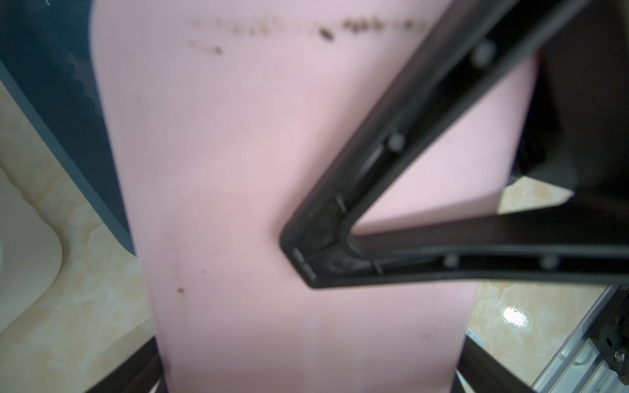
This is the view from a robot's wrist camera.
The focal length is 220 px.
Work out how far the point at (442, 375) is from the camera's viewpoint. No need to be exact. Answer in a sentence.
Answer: Its depth is about 66 millimetres.
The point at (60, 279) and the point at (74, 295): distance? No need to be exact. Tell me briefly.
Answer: 19 millimetres or so.
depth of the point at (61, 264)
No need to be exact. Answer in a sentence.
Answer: It's roughly 207 millimetres from the lens.
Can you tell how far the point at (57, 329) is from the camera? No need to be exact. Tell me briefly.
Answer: Close to 199 millimetres.
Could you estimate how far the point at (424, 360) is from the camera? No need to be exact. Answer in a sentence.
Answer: The point at (424, 360) sits about 64 millimetres away.
